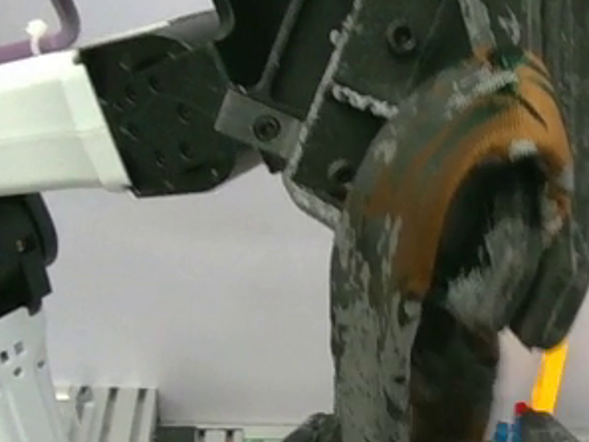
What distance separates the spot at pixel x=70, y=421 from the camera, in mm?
910

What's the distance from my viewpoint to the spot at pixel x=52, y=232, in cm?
52.3

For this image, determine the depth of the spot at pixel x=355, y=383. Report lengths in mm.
138

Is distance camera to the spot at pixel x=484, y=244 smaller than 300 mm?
Yes.

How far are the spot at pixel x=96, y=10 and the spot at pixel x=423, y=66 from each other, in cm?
60.3

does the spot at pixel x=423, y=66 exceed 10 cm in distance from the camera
Yes.

